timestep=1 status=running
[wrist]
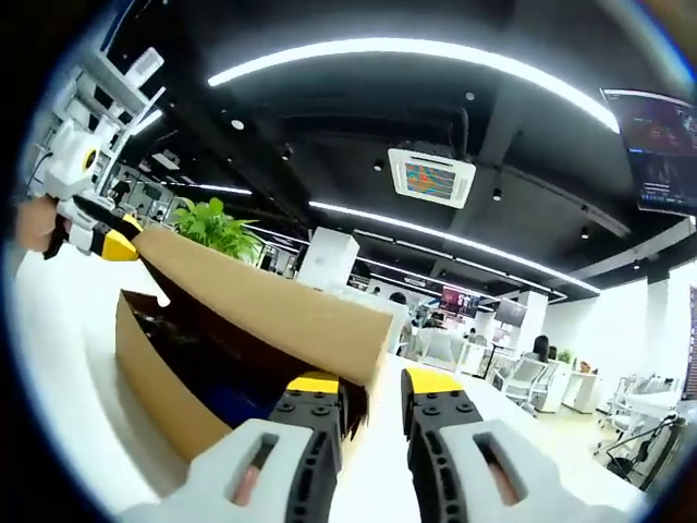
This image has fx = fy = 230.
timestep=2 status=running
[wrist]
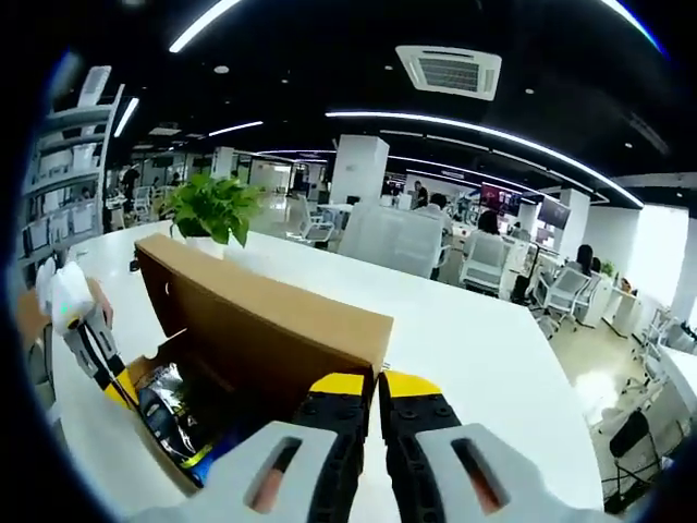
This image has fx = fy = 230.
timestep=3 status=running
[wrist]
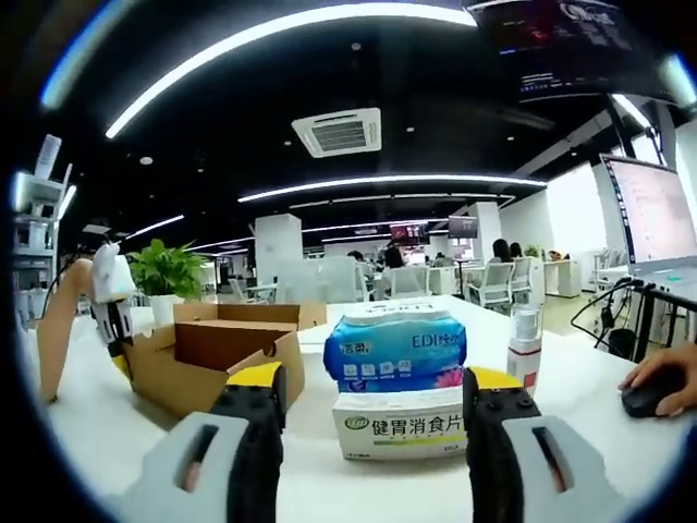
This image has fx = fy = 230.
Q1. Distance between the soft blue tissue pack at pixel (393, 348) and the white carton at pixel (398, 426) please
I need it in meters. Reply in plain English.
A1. Estimated: 0.08 m.

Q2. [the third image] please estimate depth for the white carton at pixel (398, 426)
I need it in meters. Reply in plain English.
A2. Its depth is about 0.15 m.

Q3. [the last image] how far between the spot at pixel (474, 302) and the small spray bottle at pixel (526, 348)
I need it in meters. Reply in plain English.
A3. approx 3.05 m

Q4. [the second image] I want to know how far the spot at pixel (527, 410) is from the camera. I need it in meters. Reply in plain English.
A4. Estimated at 0.30 m.

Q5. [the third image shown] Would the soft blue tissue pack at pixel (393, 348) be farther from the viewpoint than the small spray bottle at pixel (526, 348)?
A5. Yes.

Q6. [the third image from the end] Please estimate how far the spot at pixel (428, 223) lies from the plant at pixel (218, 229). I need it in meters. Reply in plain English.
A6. Just about 3.70 m.

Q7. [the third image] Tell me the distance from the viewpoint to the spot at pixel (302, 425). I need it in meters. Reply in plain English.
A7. I'd say 0.21 m.

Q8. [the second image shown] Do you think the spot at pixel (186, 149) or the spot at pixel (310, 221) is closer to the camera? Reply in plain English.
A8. The spot at pixel (310, 221), I think.

